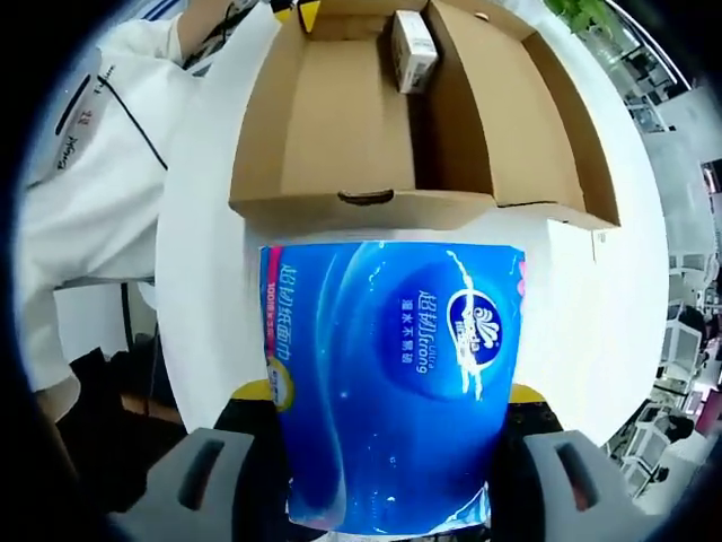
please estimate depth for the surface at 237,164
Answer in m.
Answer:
about 0.107 m
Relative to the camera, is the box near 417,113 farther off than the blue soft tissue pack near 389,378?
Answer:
yes
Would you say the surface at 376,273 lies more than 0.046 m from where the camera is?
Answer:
yes
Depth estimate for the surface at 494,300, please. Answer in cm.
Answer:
about 6.6 cm
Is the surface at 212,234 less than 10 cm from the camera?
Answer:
no
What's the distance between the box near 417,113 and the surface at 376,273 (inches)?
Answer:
about 8.9 in
